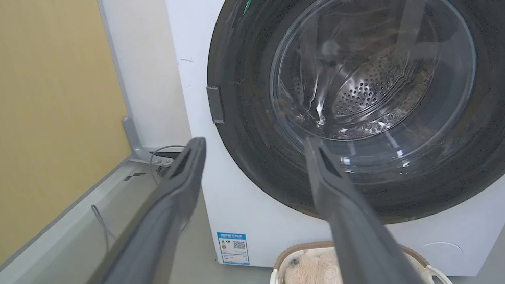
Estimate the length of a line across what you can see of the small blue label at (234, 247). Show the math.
True size ≈ 6.9 cm
Edge pixels: (220, 250), (247, 246)
Size in pixels = sqrt((247 - 220)^2 + (250 - 246)^2) = 27 px
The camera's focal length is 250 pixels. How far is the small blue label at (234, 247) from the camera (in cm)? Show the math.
Depth = focal length * true size / size in pixels = 250 * 6.9 / 27 = 63.9 cm
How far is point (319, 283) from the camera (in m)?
0.463
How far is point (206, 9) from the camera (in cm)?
37.7
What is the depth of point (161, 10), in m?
0.906
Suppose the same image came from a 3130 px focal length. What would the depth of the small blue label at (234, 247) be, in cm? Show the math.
Depth = focal length * true size / size in pixels = 3130 * 6.9 / 27 = 799.9 cm
